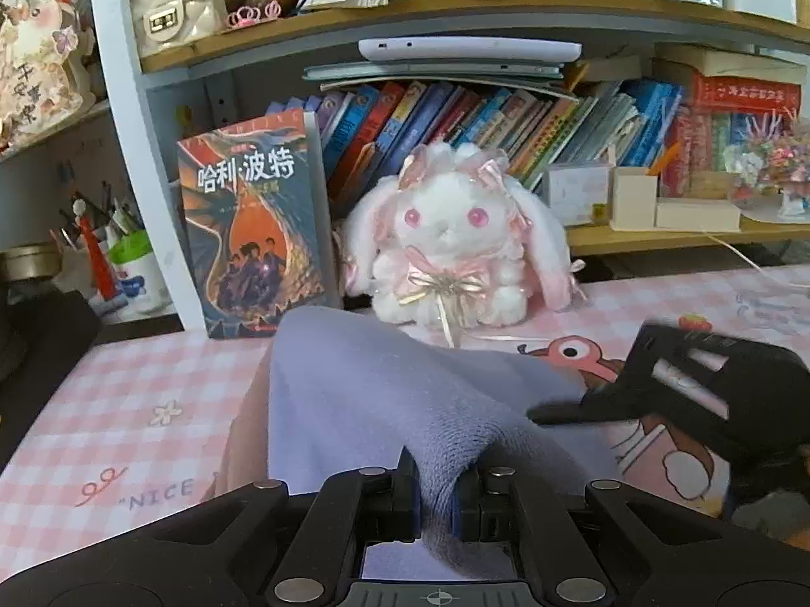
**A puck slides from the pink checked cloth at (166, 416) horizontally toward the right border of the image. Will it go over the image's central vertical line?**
Yes.

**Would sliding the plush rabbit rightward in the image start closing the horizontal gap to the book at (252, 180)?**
No.

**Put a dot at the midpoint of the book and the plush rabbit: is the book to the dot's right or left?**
Left.

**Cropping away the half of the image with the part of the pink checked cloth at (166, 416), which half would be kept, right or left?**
Right.

